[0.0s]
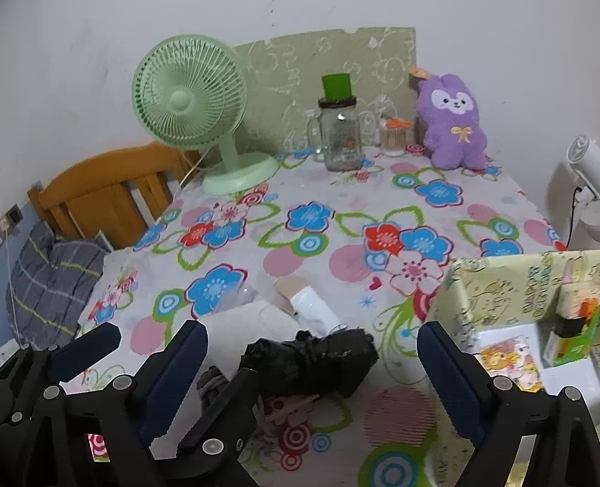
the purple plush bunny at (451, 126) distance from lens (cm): 43.9
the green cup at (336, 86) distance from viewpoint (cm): 43.5
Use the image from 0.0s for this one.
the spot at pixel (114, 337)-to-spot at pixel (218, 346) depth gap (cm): 6.7
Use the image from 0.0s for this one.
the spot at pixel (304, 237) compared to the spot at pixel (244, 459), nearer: spot at pixel (244, 459)
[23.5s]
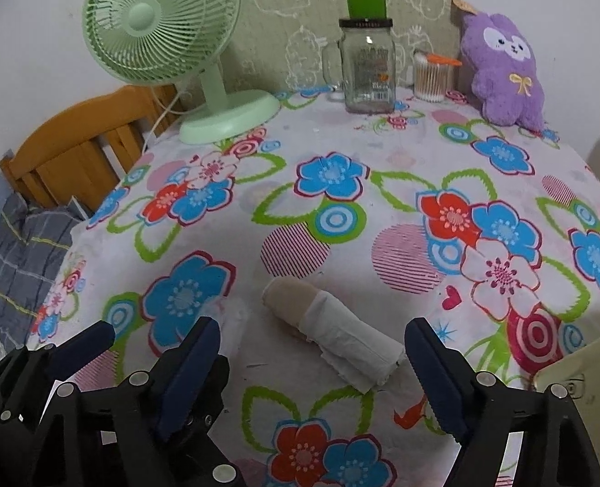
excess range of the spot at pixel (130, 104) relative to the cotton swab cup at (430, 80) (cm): 11.8
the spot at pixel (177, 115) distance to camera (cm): 49.7
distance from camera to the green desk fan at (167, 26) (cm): 21.2
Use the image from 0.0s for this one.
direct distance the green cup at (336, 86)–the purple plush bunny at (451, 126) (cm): 22.6
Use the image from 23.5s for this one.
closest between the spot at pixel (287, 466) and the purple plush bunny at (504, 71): spot at pixel (287, 466)
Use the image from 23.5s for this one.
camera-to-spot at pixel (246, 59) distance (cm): 43.2
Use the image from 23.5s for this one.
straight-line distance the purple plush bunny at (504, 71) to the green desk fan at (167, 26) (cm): 44.0
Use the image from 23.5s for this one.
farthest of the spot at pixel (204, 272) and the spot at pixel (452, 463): spot at pixel (204, 272)
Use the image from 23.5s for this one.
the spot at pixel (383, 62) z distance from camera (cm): 29.6
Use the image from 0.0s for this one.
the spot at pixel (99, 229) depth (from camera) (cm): 86.7
